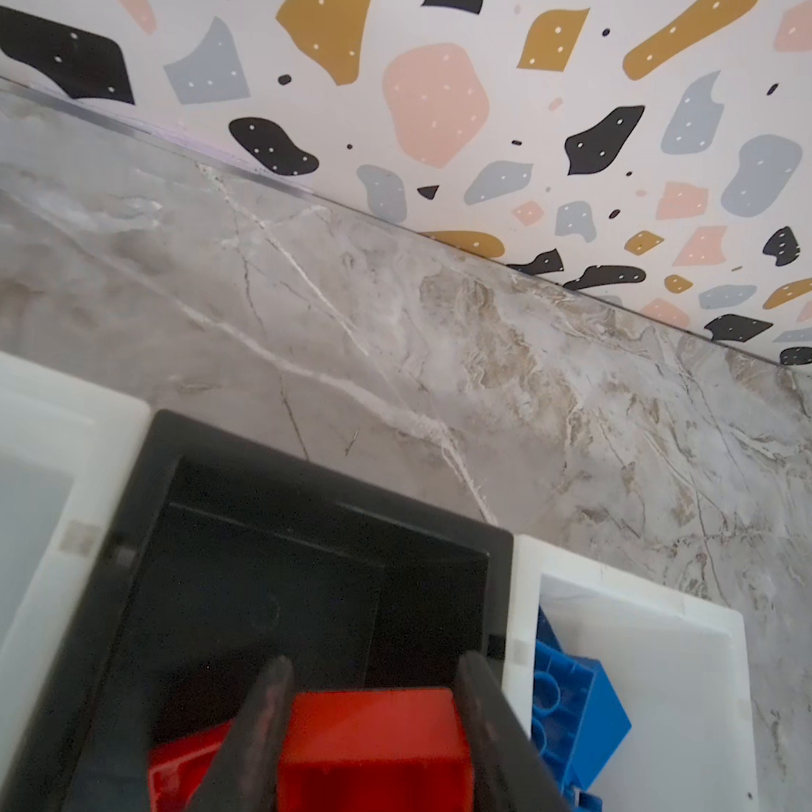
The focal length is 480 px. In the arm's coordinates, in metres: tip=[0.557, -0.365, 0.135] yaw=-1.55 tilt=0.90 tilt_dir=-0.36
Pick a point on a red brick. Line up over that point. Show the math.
Red brick: pixel (375, 752)
Going straight down, the gripper lands at: (368, 694)
Gap right in the picture ≈ -0.006 m
Gap up in the picture ≈ -0.005 m
Picture right, in the arm's axes = (cos(yaw), sin(yaw)) = (cos(-1.55), sin(-1.55)) = (0.021, -1.000)
Picture up, in the arm's axes = (-sin(yaw), cos(yaw)) = (1.000, 0.021)
Move = gap right × picture right + gap up × picture up = -0.006 × (0.021, -1.000) + (-0.005) × (1.000, 0.021) = (-0.005, 0.006) m
Goal = tip + move = (0.557, -0.365) + (-0.005, 0.006) = (0.552, -0.359) m
Length of the move = √((-0.005)² + 0.006²) = 0.008 m
Lined up already (within 0.02 m)? 0.008 < 0.02, so yes
